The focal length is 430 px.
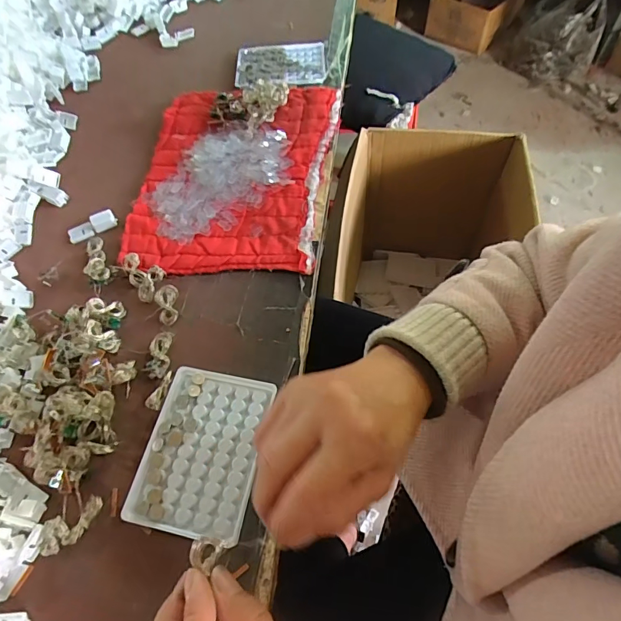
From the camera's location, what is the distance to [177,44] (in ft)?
2.27

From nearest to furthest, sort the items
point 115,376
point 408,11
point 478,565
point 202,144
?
point 478,565 → point 115,376 → point 202,144 → point 408,11

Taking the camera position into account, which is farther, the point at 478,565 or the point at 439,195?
the point at 439,195

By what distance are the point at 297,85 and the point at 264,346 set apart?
40.8 cm

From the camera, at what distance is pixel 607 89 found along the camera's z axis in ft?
5.34

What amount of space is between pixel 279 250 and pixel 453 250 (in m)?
0.86

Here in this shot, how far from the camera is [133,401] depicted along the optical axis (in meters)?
0.39

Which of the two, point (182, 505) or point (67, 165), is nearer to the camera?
point (182, 505)

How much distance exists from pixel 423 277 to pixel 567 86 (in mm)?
1148

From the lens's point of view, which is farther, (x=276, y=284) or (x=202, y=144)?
(x=202, y=144)

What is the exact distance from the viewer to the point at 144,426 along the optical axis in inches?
14.96

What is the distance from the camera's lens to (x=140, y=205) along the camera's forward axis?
504 millimetres

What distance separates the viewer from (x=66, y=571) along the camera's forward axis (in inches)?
12.92

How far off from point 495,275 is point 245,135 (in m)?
0.37

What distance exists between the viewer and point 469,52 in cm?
184.3

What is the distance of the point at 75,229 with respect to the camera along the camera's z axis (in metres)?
0.50

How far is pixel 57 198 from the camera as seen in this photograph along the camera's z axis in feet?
1.73

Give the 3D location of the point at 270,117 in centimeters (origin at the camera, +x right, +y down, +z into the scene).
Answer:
(-5.4, -25.6, 56.6)

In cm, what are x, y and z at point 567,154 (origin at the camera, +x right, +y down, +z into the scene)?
(93.0, -56.4, 154.3)

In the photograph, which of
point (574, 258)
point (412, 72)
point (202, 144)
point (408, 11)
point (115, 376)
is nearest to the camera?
point (574, 258)

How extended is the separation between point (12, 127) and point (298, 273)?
1.466ft

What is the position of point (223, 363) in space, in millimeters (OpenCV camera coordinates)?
(-81, 50, 396)

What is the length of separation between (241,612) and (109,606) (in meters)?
0.18
